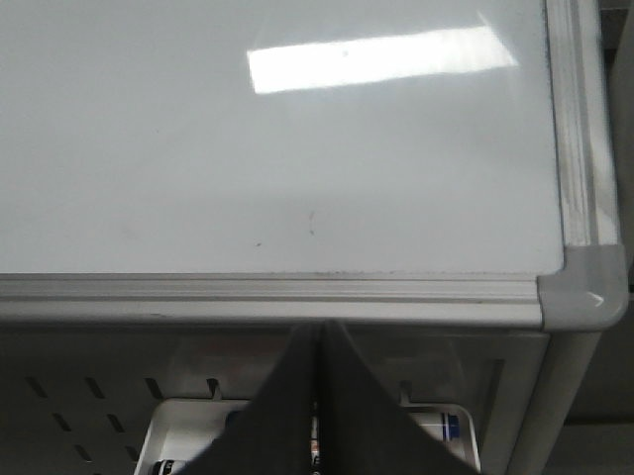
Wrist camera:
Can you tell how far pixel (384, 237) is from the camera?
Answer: About 0.205 m.
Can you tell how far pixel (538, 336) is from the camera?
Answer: About 0.218 m.
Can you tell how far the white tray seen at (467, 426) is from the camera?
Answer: About 0.301 m.
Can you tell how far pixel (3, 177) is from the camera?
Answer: About 0.218 m.
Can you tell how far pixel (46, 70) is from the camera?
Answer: About 0.223 m.
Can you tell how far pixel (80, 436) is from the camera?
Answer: About 0.350 m.
